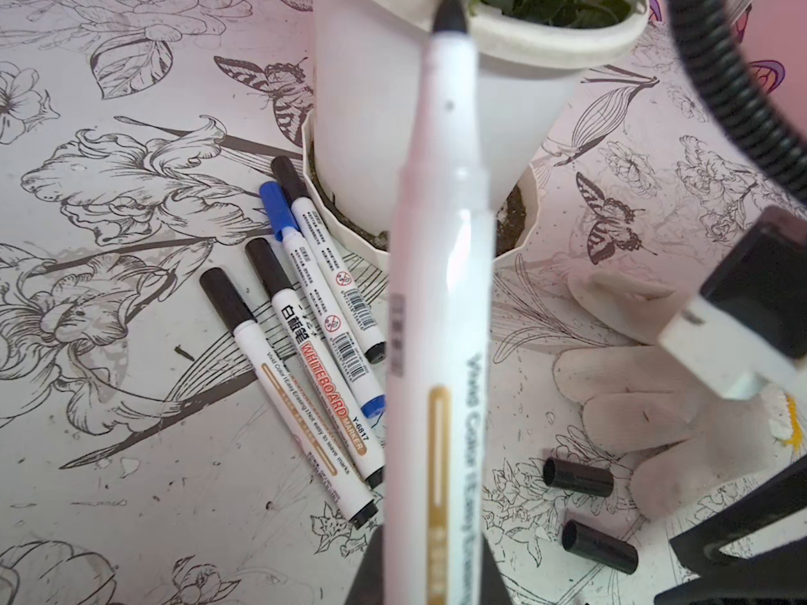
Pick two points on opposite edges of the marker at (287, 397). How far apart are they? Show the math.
Real size ~ 13.7 cm
Opposite edges: (205, 271), (367, 520)
Size in the image = sqrt((367 - 205)**2 + (520 - 271)**2) = 297 px
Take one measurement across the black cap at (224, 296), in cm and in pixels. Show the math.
Real size ~ 3.3 cm
Opposite edges: (207, 269), (241, 323)
Size in the image = sqrt((241 - 207)**2 + (323 - 269)**2) = 64 px
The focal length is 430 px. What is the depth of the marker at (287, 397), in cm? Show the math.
Depth = focal length * real size / size in the image = 430 * 13.7 / 297 = 19.8 cm
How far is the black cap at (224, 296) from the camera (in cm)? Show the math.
Depth = focal length * real size / size in the image = 430 * 3.3 / 64 = 22.2 cm
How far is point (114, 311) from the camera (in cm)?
20.8
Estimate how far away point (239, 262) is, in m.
0.238
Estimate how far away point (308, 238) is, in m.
0.246
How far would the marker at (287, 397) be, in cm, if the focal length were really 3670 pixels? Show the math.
Depth = focal length * real size / size in the image = 3670 * 13.7 / 297 = 169.3 cm
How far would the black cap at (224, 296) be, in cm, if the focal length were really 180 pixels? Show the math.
Depth = focal length * real size / size in the image = 180 * 3.3 / 64 = 9.3 cm
